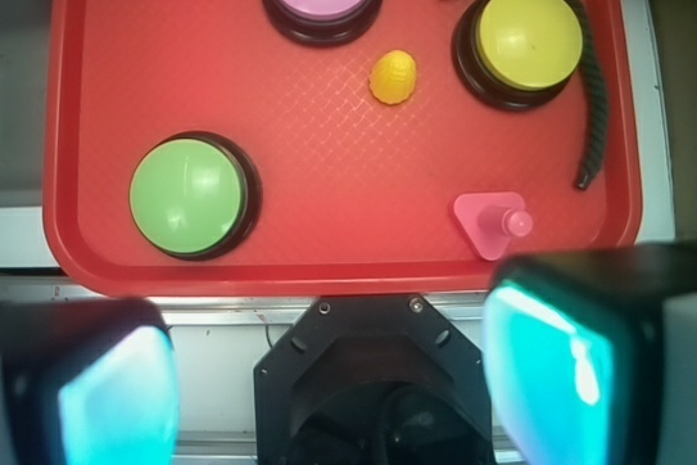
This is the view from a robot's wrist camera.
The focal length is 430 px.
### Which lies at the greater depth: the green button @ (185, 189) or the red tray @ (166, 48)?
the red tray

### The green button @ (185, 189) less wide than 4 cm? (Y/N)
N

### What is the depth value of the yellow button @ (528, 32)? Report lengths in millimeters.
265 mm

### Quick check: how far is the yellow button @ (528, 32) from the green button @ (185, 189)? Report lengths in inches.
9.2 in

